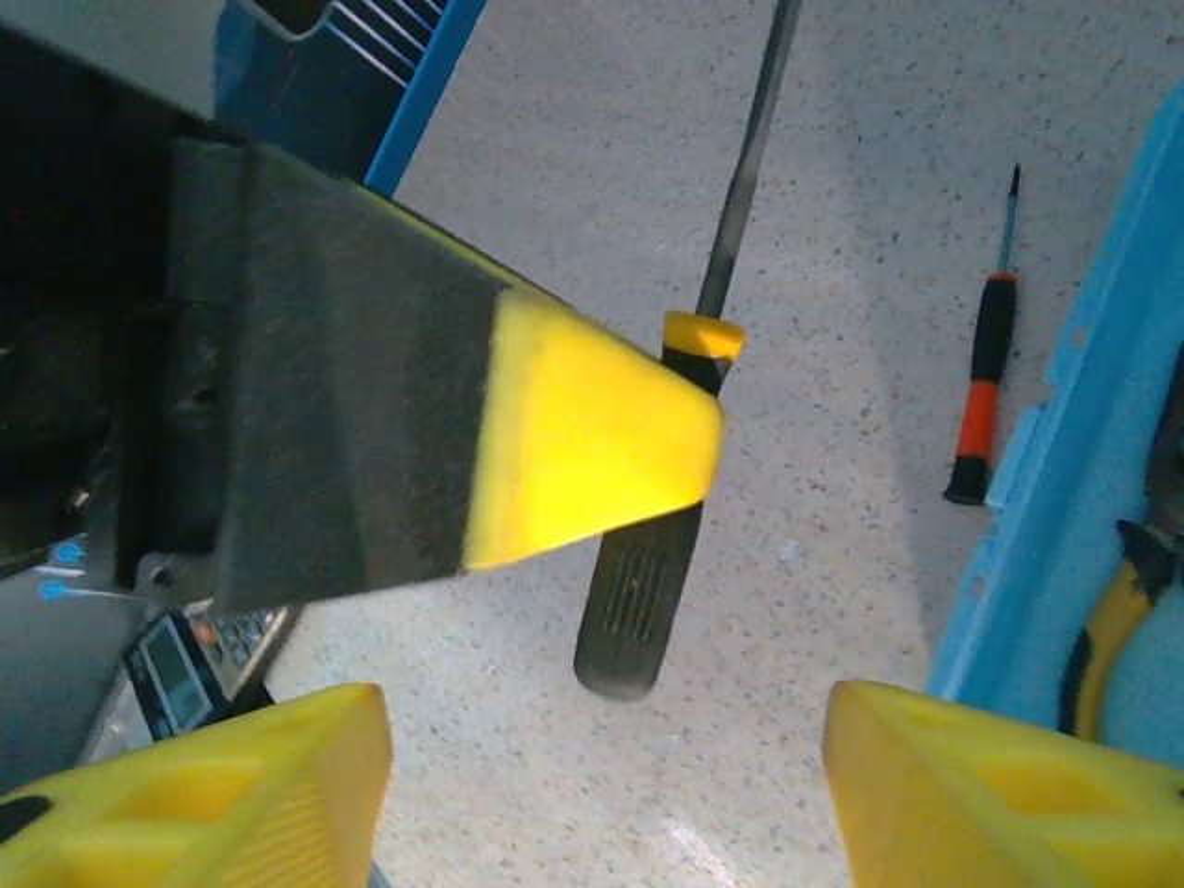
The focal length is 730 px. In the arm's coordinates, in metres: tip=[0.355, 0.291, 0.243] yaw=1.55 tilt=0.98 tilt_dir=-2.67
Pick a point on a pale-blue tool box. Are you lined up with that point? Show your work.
Pale-blue tool box: at (1066, 481)
Going straight down, the gripper lands at: (963, 720)
Offset right in the picture ≈ 0.050 m
Offset up in the picture ≈ 0.077 m
Picture right, in the arm's axes = (cos(yaw), sin(yaw)) = (cos(1.55), sin(1.55)) = (0.021, 1.000)
Picture up, in the arm's axes = (-sin(yaw), cos(yaw)) = (-1.000, 0.021)
Move = offset right × picture right + offset up × picture up = 0.050 × (0.021, 1.000) + 0.077 × (-1.000, 0.021) = (-0.076, 0.052) m
Target = tip + move = (0.355, 0.291) + (-0.076, 0.052) = (0.279, 0.343) m
Distance to move = √((-0.076)² + 0.052²) = 0.092 m
Lined up (within 0.02 m)? 0.092 ≥ 0.02, so no
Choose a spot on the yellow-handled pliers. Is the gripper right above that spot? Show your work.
Yellow-handled pliers: at (1153, 544)
Going straight down, the gripper lands at: (963, 720)
Offset right in the picture ≈ 0.070 m
Offset up in the picture ≈ 0.053 m
Picture right, in the arm's axes = (cos(yaw), sin(yaw)) = (cos(1.55), sin(1.55)) = (0.021, 1.000)
Picture up, in the arm's axes = (-sin(yaw), cos(yaw)) = (-1.000, 0.021)
Move = offset right × picture right + offset up × picture up = 0.070 × (0.021, 1.000) + 0.053 × (-1.000, 0.021) = (-0.052, 0.071) m
Target = tip + move = (0.355, 0.291) + (-0.052, 0.071) = (0.303, 0.362) m
Distance to move = √((-0.052)² + 0.071²) = 0.088 m
Lined up (within 0.02 m)? 0.088 ≥ 0.02, so no
